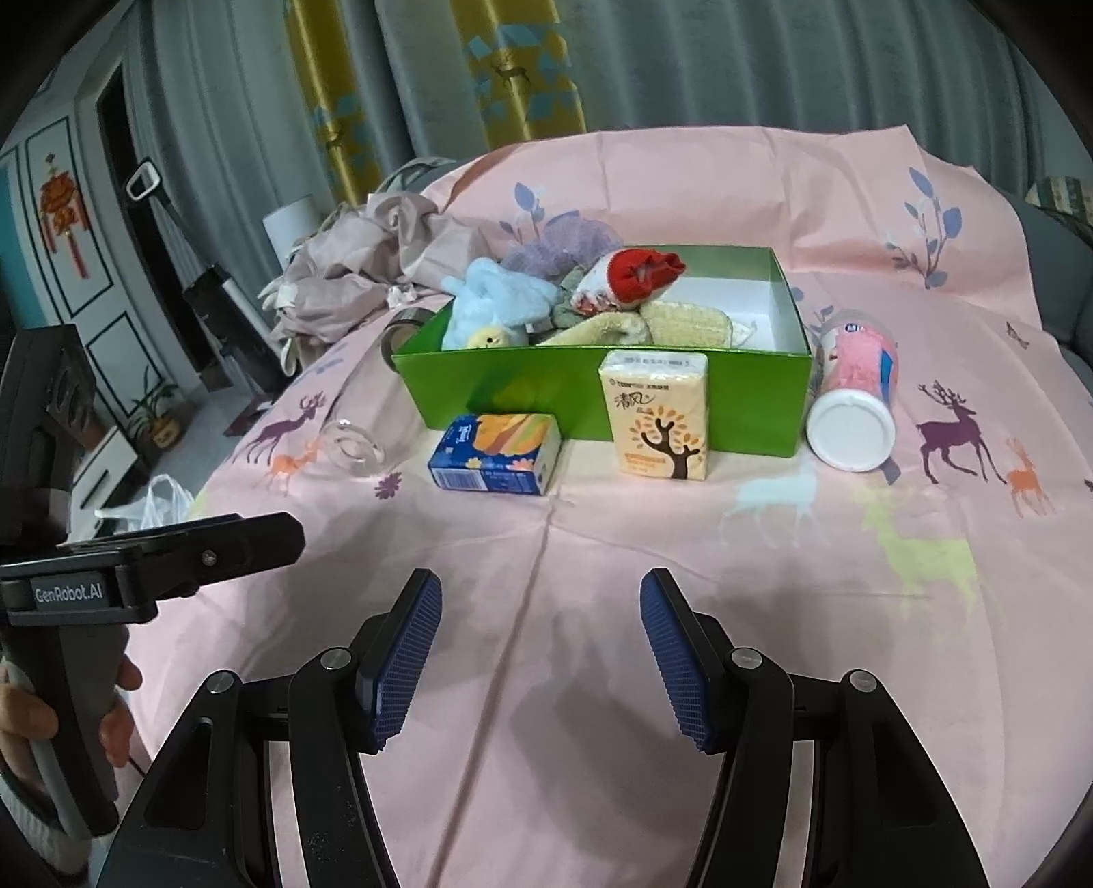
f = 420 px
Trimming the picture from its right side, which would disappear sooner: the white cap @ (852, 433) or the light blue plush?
the white cap
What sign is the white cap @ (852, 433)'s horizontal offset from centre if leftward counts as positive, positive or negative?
negative
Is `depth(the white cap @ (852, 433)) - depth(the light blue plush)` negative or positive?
negative
